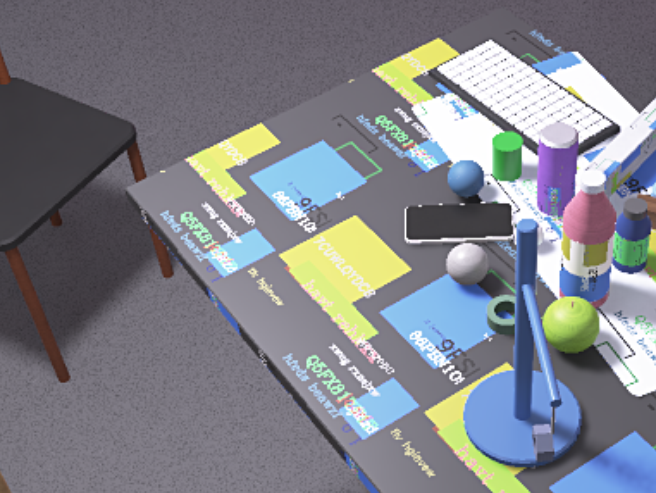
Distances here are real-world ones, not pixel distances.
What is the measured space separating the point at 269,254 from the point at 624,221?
0.491 metres

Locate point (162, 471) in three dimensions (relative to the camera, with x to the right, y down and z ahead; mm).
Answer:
(-355, 483, 2582)

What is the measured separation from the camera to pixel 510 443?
1418mm

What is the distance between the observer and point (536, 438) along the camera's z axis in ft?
3.929

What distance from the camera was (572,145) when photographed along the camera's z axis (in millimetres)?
1608

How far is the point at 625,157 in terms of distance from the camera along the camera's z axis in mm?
1701

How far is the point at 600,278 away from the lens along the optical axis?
1.532m

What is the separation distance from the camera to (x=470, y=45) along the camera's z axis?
2.005 meters

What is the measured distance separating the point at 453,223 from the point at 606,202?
0.283 m

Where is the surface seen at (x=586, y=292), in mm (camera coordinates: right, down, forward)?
(333, 59, 1546)

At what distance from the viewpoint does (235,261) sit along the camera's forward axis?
170.2cm

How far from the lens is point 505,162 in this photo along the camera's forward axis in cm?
173.5
